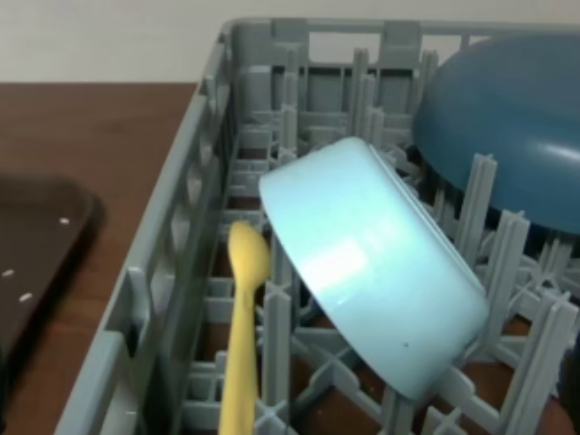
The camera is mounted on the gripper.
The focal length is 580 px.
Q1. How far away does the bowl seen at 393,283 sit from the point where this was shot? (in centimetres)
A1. ~20.6 cm

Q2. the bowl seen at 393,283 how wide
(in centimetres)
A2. ~5.3 cm

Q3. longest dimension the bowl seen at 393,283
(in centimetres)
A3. ~10.1 cm

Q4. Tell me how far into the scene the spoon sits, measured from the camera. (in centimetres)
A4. ~32.7 cm

